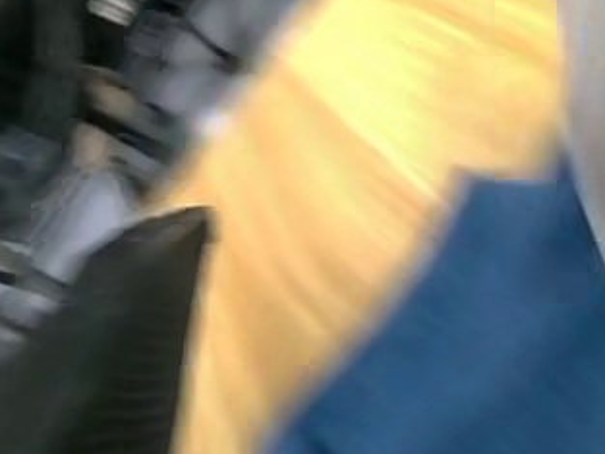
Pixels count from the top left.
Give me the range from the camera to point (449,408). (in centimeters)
25.3 centimeters

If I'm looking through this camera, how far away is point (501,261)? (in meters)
0.266 meters

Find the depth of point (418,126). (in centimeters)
37.1 centimeters

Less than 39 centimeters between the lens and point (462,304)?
Yes

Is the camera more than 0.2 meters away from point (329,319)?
Yes

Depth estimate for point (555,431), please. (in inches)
8.6 inches

